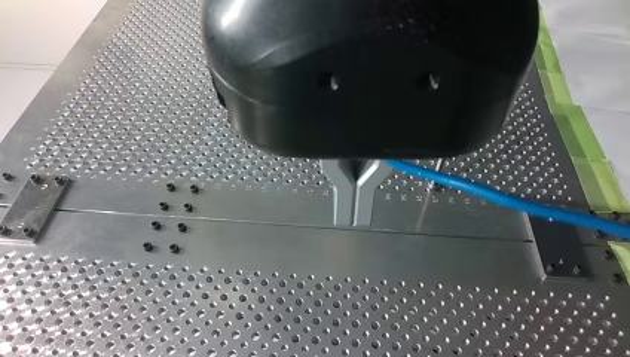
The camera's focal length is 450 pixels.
How far from the camera would you say the spot at pixel (167, 70) is, in inches? No need to be exact. Tell me briefly.

29in from the camera.

What distance is the spot at pixel (480, 167) from the camera at, in inches? No need to be exact. Tell me briefly.

The camera is 24in from the spot at pixel (480, 167).

How far back from the spot at pixel (250, 148) is the spot at pixel (131, 33) along the optical axis, in inches? No need to be exact. Tell me briefly.

The spot at pixel (131, 33) is farther by 7in.

Guess how far the spot at pixel (39, 247) is from the lens. Measure in inches. No need to be exact. Tell me briefly.

I'd estimate 20in.

